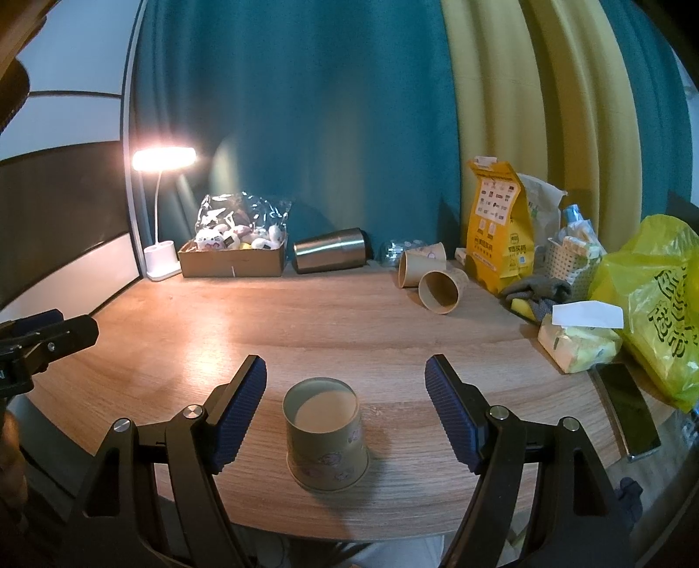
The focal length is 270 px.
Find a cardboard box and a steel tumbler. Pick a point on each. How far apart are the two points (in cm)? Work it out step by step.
Cardboard box: pixel (234, 260), depth ≈ 55.0 cm
Steel tumbler: pixel (332, 257), depth ≈ 57.3 cm
Offset across the image ≈ 21.5 cm
Depth offset = 57.3 − 55.0 = 2.3 cm
Total distance = √(offset across the image² + depth offset²) = √(21.5² + 2.3²) = 21.6 cm
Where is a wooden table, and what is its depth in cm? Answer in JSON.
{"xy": [350, 319], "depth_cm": 42.0}
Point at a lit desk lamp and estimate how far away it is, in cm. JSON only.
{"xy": [161, 261], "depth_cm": 56.6}
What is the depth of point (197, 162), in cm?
53.6
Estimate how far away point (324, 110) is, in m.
0.512
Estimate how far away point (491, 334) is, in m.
0.364
